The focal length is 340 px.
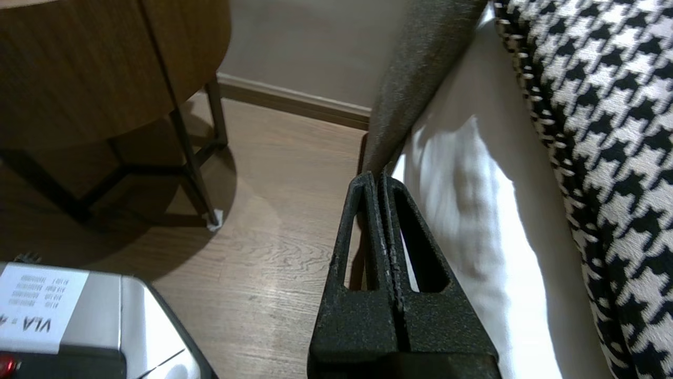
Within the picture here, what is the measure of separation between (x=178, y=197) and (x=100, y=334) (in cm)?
37.8

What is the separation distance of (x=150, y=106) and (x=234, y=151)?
1.596 ft

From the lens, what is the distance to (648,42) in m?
0.206

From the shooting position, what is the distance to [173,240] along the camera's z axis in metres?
0.735

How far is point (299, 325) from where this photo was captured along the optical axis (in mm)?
705

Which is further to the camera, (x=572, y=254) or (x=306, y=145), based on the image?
(x=306, y=145)

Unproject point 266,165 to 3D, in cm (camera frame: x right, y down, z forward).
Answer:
(-17.8, -6.7, 85.7)

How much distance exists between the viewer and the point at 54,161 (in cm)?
79.6

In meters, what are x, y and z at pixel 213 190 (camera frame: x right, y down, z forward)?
(-0.295, -0.004, 0.807)

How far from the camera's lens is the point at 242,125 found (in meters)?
0.904

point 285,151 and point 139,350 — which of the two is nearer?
point 139,350

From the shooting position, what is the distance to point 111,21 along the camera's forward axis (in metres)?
0.294

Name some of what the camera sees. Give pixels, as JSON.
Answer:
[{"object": "bed", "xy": [462, 210]}]

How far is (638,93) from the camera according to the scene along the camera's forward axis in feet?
0.660

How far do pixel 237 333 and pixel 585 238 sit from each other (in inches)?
25.45

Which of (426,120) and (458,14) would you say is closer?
(458,14)

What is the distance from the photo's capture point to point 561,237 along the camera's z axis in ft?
0.791

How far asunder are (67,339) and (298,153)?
589 millimetres
